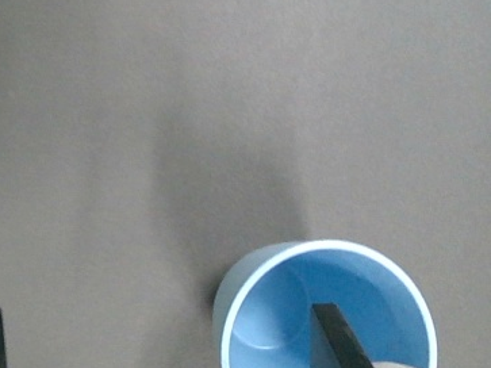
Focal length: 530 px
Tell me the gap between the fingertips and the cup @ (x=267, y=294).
Something like 5.3 in.

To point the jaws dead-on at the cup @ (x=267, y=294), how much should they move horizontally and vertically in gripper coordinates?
Shift 2.0 in right and 1.3 in down.

